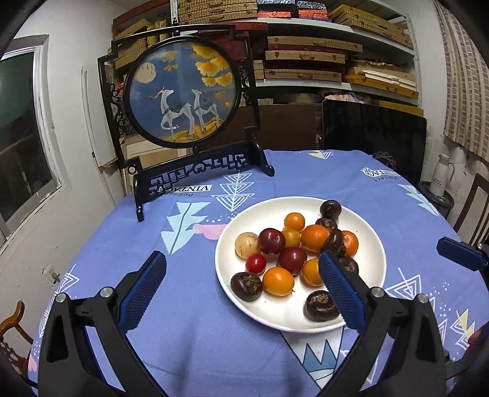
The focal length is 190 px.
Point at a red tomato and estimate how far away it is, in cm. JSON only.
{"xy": [255, 263], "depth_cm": 23.8}
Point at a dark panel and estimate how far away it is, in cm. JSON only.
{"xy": [373, 131], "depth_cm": 97.1}
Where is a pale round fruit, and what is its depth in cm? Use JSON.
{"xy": [246, 241], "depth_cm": 26.3}
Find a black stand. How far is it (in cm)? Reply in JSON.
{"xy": [183, 98], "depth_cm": 39.6}
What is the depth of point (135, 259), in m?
0.295
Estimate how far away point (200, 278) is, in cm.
25.9
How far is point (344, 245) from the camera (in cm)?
21.3
